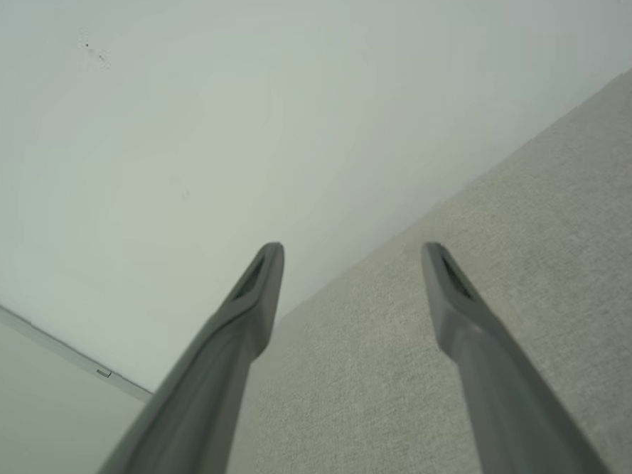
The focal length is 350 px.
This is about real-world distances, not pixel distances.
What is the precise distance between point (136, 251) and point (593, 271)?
2.655 ft

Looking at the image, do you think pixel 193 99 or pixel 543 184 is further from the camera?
pixel 193 99

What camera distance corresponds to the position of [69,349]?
3.209 feet

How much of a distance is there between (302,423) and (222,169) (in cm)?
47.1

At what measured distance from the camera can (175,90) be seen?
0.595 meters

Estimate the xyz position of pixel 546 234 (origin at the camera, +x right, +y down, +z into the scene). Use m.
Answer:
(0.183, -0.002, 0.257)

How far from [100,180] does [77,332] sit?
18.92 inches

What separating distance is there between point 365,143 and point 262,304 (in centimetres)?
54.0

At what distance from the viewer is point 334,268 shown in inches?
28.61

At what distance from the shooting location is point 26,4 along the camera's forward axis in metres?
0.563

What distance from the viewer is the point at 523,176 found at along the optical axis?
337mm

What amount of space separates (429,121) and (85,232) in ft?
2.408

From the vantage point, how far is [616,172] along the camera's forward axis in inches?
9.70

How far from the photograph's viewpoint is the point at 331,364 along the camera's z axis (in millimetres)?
357

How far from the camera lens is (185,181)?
2.225ft

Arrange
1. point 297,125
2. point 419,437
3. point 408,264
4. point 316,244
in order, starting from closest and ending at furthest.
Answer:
point 419,437 → point 408,264 → point 297,125 → point 316,244

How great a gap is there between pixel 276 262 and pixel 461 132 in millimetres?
549

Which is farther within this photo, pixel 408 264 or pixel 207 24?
pixel 207 24

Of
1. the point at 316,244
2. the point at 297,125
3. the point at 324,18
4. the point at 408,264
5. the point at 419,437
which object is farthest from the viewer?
the point at 316,244

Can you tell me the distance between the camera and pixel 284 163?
629mm

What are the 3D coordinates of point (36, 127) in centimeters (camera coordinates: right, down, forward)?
(-51.6, -20.3, 66.9)

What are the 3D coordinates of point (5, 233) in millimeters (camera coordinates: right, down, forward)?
(-692, -8, 811)

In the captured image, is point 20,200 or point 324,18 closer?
point 324,18
